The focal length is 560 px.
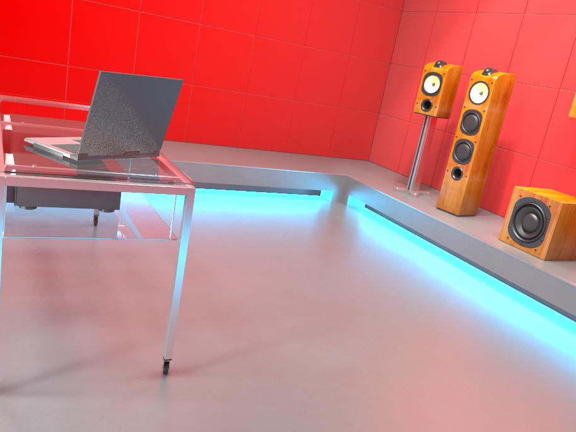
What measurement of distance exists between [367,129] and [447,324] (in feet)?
10.8

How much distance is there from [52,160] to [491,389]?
183 cm

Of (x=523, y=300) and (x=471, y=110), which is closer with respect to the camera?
(x=523, y=300)

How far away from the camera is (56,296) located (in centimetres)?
231

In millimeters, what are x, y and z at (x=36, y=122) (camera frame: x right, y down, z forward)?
(-985, -367, 2195)

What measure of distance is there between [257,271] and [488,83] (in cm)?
212

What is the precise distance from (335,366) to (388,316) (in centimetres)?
64

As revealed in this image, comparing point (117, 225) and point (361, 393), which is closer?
point (117, 225)

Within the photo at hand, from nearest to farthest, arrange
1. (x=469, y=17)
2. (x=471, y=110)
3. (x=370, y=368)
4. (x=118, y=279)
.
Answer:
(x=370, y=368)
(x=118, y=279)
(x=471, y=110)
(x=469, y=17)

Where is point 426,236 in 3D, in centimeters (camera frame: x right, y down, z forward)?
(98, 14, 394)

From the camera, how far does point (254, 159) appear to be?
15.7 ft

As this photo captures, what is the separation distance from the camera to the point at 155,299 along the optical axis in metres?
2.45

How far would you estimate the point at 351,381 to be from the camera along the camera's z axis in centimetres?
209

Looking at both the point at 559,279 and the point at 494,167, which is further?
the point at 494,167

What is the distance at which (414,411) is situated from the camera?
1980mm

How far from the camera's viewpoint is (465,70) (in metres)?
4.74

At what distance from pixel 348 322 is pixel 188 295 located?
75 centimetres

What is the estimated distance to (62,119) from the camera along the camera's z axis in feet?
7.76

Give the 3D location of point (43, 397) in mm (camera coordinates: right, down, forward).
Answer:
(-741, 550, 1687)

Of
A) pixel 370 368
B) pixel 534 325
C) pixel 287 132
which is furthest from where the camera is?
pixel 287 132

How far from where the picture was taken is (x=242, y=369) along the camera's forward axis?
2038 mm

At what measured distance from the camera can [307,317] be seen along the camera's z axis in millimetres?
2562

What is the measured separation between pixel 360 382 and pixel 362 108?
3.96 meters
